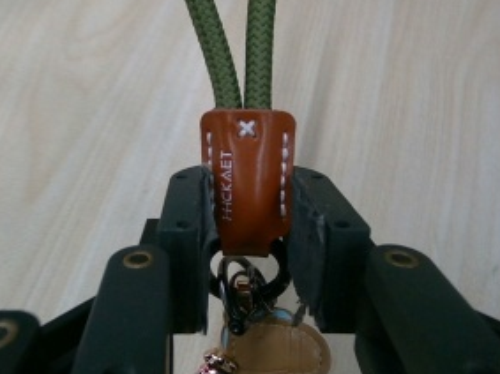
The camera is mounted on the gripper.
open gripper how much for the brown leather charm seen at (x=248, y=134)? Approximately 0.021 m.
